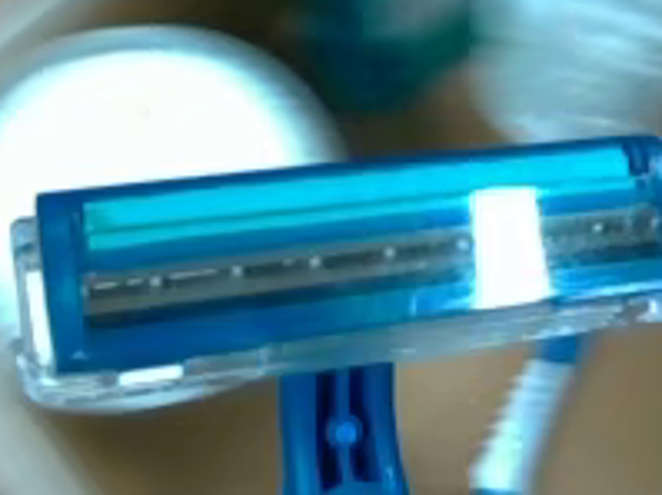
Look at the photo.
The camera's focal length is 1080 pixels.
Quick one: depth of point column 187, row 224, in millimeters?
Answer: 76 mm
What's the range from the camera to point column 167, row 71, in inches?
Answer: 9.1 in
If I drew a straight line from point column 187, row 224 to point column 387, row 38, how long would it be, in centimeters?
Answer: 18.8 cm
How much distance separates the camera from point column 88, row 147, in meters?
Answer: 0.230 m
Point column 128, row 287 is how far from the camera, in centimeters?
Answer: 7.5 cm
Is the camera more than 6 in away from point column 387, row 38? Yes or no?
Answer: yes
